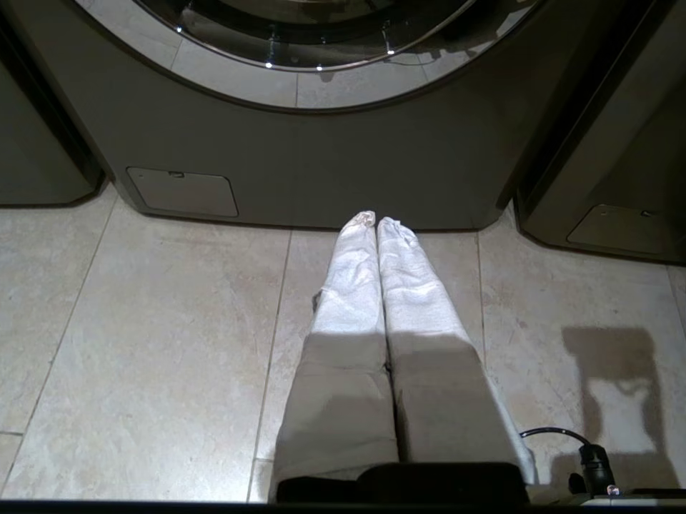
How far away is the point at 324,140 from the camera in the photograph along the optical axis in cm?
62.6

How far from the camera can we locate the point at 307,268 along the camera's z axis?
80.0 cm

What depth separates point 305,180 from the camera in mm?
702

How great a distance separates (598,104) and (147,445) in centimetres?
74.9

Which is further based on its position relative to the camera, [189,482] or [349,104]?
[189,482]

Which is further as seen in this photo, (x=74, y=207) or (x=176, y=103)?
(x=74, y=207)

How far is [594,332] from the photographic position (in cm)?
76.4

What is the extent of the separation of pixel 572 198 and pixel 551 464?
387mm

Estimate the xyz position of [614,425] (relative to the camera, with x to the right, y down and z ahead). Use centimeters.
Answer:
(39.7, 24.6, 69.6)

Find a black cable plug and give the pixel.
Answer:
(593,464)

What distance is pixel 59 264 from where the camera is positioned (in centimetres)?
78.4

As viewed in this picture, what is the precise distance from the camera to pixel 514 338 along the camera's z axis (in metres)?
0.754

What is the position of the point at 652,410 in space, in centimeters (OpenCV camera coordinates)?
(46.0, 22.9, 70.8)

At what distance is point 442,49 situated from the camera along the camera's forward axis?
0.503 meters

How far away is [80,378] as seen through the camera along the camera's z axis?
69.7 centimetres

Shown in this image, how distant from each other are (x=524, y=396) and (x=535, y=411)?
25 mm

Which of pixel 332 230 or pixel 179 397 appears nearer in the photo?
pixel 179 397

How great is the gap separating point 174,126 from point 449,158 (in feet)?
1.219
